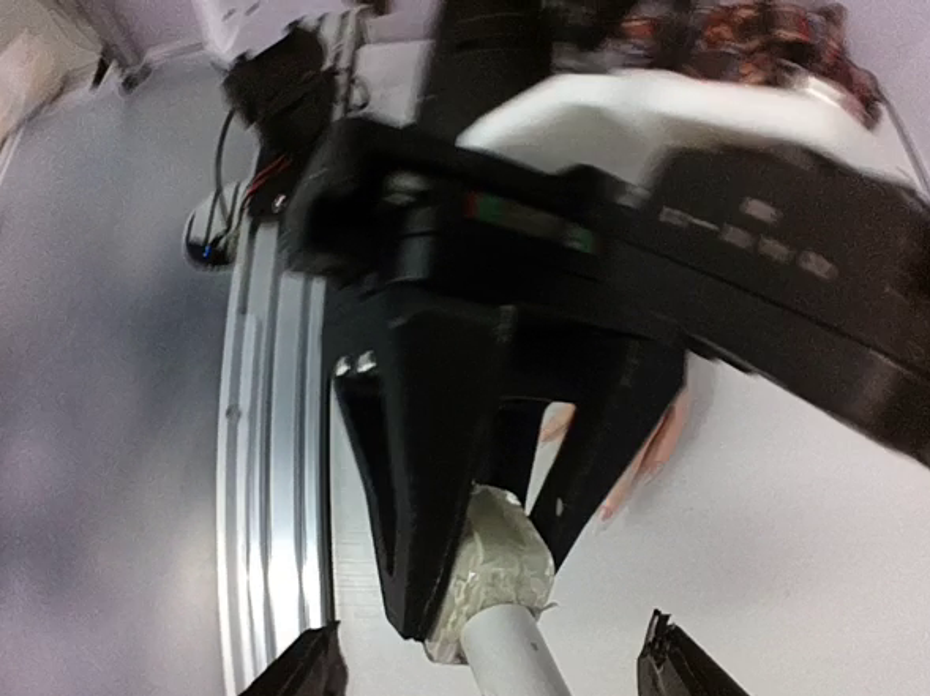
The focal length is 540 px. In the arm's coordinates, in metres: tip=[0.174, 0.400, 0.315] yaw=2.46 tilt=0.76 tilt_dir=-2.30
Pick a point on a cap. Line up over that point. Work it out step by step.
Cap: at (529, 695)
Where the gripper would land: (505, 650)
Gap right in the picture ≈ 0.003 m
Gap up in the picture ≈ -0.007 m
Picture right, in the arm's axes = (cos(yaw), sin(yaw)) = (cos(2.46), sin(2.46)) = (-0.777, 0.630)
Picture up, in the arm's axes = (-sin(yaw), cos(yaw)) = (-0.630, -0.777)
Move = gap right × picture right + gap up × picture up = 0.003 × (-0.777, 0.630) + (-0.007) × (-0.630, -0.777) = (0.002, 0.007) m
Goal = tip + move = (0.174, 0.400) + (0.002, 0.007) = (0.176, 0.407) m
Length of the move = √(0.002² + 0.007²) = 0.007 m
Lined up to begin with (within 0.02 m)? 0.007 < 0.02, so yes
